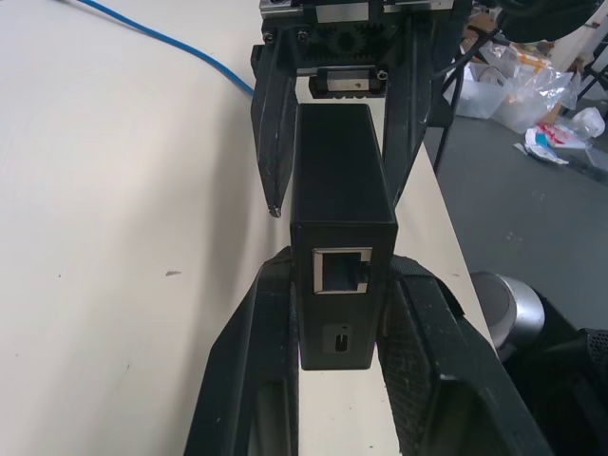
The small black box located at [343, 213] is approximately 2.0 cm in width.
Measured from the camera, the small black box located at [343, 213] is 7.4 cm away.
